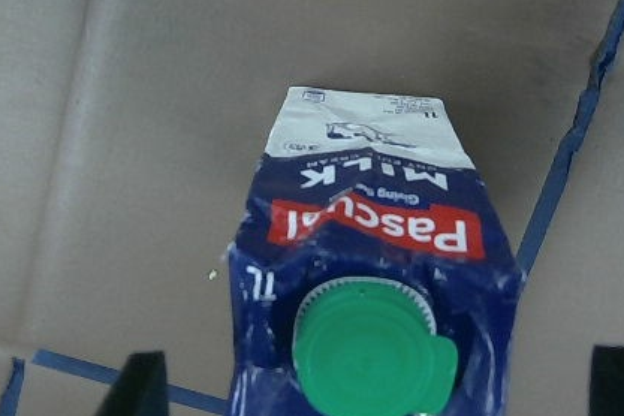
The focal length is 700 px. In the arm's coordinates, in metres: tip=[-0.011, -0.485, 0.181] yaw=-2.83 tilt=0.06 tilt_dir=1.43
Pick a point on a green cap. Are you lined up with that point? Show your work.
Green cap: at (371, 364)
Spot straight below the gripper: (374, 364)
Offset right in the image ≈ -0.001 m
Offset up in the image ≈ 0.004 m
Image right, in the arm's axes = (cos(yaw), sin(yaw)) = (cos(-2.83), sin(-2.83)) = (-0.952, -0.307)
Image up, in the arm's axes = (-sin(yaw), cos(yaw)) = (0.307, -0.952)
Move = offset right × image right + offset up × image up = -0.001 × (-0.952, -0.307) + 0.004 × (0.307, -0.952) = (0.002, -0.004) m
Target = tip + move = (-0.011, -0.485) + (0.002, -0.004) = (-0.009, -0.489) m
Length of the move = √(0.002² + (-0.004)²) = 0.004 m
Lined up (within 0.02 m)? 0.004 < 0.02, so yes
